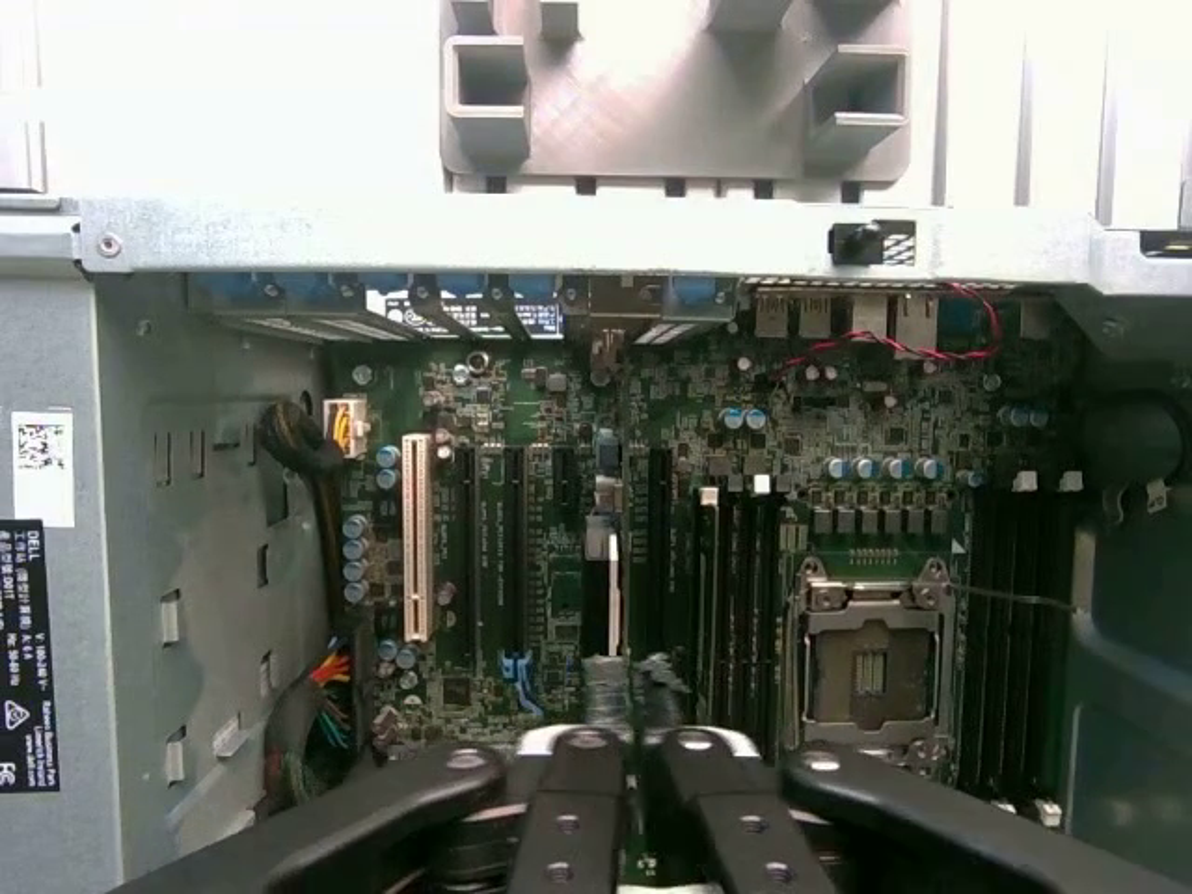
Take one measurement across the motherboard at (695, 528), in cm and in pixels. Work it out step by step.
True size: about 27.5 cm
Edges: (343, 516), (972, 539)
Size in pixels = sqrt((972 - 343)^2 + (539 - 516)^2) = 629 px
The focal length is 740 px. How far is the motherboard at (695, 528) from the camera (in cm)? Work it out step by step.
Distance = focal length * true size / size in pixels = 740 * 27.5 / 629 = 32.4 cm
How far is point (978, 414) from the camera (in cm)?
31.9
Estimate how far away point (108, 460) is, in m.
0.168
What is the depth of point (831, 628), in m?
0.318
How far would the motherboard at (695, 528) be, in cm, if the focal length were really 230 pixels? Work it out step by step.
Distance = focal length * true size / size in pixels = 230 * 27.5 / 629 = 10.1 cm
